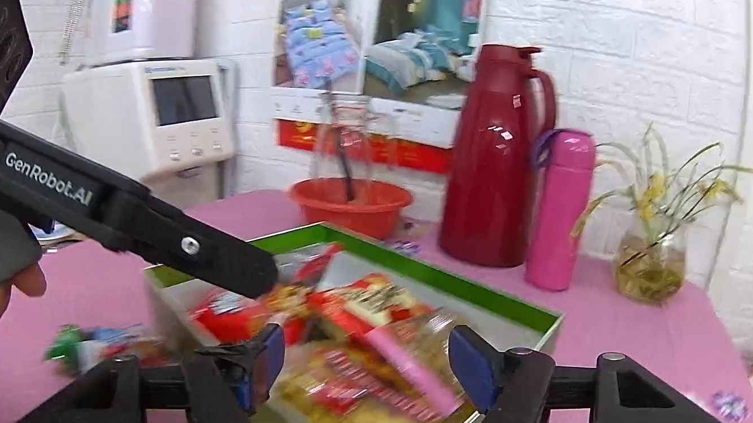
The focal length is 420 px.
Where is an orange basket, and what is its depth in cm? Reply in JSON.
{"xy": [333, 208], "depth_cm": 56.6}
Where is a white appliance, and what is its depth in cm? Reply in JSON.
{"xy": [154, 121], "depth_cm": 70.1}
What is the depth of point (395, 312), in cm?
30.0
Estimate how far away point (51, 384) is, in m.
0.256
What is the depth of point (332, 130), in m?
0.627
